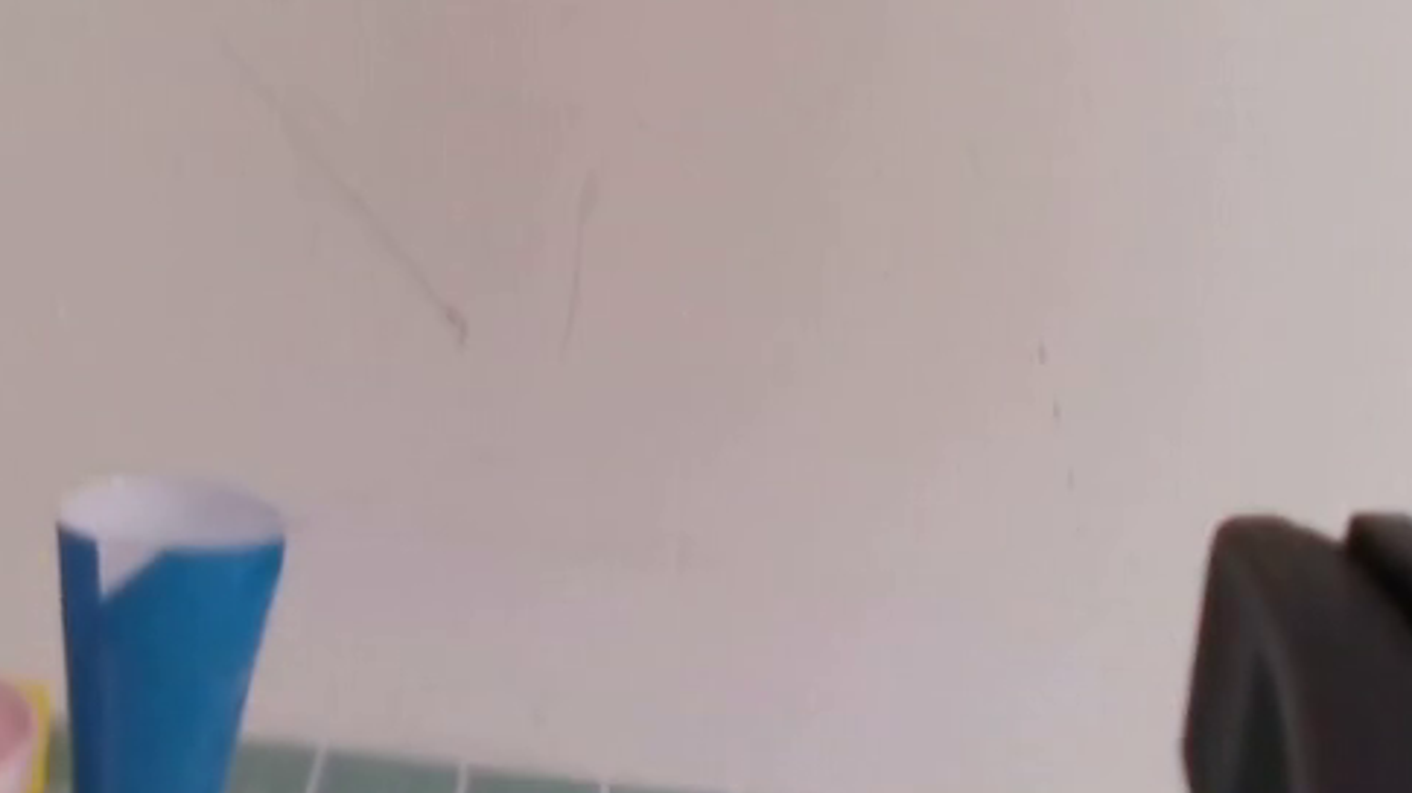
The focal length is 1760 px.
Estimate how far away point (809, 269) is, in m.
0.604
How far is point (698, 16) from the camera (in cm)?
58.7
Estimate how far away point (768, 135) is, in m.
0.595
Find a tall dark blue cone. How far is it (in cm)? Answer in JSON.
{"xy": [170, 561], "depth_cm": 45.3}
